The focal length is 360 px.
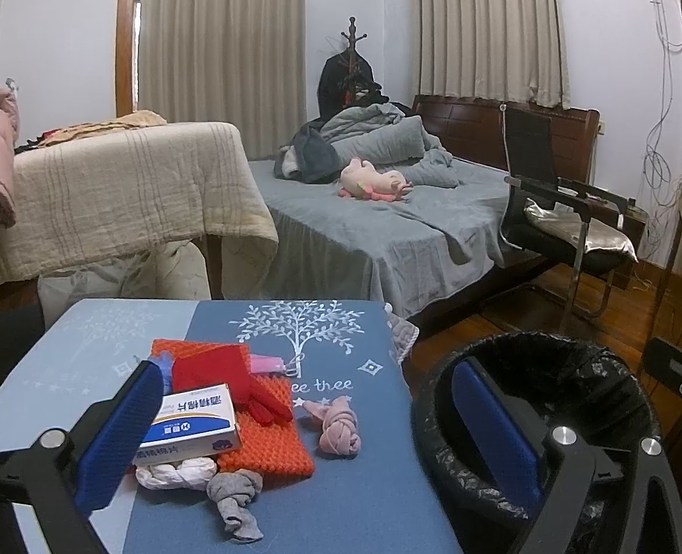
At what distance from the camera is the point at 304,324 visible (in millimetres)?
560

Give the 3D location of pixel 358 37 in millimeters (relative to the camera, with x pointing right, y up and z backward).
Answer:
(212, 2212, -2787)

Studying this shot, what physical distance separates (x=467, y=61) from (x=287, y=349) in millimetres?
2972

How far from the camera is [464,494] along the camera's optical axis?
276mm

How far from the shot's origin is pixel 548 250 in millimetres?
1223

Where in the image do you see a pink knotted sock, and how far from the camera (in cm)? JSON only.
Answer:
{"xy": [336, 431], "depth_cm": 33.6}

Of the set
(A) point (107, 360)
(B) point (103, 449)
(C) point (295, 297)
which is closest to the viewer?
(B) point (103, 449)

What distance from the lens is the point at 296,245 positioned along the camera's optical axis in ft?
4.358

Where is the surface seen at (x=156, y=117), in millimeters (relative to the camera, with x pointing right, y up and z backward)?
(-513, 448, -841)

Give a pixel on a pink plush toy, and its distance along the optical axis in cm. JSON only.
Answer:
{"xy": [372, 181], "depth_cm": 141.7}

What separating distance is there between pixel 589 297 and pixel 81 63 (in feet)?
11.902

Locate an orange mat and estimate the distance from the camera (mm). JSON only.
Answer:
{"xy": [273, 450], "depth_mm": 305}

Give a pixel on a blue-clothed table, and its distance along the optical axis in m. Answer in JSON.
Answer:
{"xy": [336, 519], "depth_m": 0.272}

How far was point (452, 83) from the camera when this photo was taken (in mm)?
2671

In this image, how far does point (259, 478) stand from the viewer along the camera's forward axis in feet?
0.902

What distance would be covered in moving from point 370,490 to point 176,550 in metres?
0.190

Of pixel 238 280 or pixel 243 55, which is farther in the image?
pixel 243 55

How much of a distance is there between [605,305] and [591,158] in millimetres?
1220

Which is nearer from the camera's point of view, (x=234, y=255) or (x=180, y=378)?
(x=180, y=378)

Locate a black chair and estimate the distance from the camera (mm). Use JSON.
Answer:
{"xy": [531, 143], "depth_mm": 1349}

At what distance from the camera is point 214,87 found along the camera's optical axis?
2.377 metres

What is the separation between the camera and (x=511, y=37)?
2069 mm

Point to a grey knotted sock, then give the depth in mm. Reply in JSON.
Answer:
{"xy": [235, 500], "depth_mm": 244}
